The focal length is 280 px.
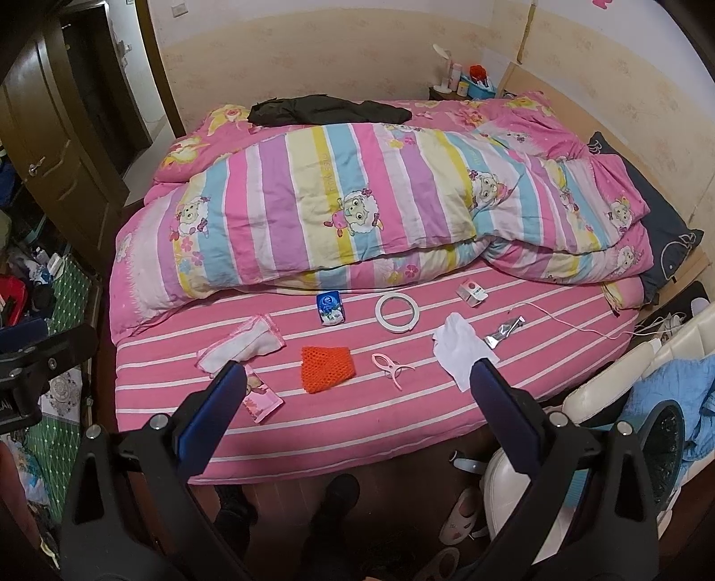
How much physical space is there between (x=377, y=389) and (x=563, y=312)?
0.57 m

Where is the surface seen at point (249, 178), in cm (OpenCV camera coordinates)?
(-26.0, -25.5, 58.0)

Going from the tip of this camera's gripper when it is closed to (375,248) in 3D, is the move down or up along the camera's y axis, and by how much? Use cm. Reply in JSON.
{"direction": "up", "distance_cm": 11.9}

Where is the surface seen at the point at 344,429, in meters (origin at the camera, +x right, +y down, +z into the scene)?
(-0.029, 0.287, 0.499)

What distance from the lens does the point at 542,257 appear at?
612 mm

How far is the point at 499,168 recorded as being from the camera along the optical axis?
0.59 meters

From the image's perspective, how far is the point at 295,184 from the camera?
1.912 feet

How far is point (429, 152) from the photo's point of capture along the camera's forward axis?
1.994 feet

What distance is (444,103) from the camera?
3.456ft

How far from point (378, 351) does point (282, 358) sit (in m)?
0.21

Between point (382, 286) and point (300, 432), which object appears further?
point (382, 286)

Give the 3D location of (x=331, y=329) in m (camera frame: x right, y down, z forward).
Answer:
(-0.062, 0.095, 0.610)

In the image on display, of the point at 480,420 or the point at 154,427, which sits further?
the point at 480,420

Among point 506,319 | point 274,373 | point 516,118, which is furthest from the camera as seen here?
point 516,118

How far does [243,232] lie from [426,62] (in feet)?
5.50

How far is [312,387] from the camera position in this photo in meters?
0.52

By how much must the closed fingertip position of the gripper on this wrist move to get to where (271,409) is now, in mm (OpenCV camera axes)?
(-175, 208, 360)

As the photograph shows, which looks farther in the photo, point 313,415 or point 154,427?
point 313,415

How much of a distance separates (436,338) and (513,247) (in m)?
0.31

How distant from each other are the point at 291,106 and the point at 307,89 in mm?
951

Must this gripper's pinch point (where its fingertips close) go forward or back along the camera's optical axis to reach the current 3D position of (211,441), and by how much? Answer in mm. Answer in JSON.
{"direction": "back", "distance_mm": 50}

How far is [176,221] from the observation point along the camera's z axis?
1.784 ft

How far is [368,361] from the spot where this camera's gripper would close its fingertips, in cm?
46.1

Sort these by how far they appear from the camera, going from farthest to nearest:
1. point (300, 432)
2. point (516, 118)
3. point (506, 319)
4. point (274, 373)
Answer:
point (516, 118)
point (506, 319)
point (274, 373)
point (300, 432)

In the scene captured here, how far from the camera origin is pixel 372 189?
58.9 centimetres

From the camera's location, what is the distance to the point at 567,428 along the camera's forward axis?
61 millimetres

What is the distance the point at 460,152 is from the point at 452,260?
0.28 metres
